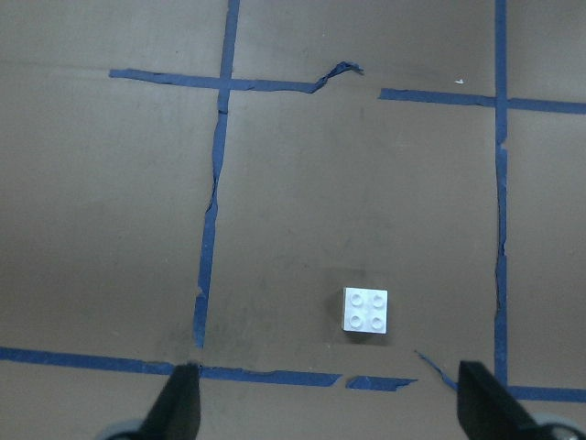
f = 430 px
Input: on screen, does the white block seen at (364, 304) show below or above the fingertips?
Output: above
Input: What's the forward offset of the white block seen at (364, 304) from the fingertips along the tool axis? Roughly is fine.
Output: 0.16 metres
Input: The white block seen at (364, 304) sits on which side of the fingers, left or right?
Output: right
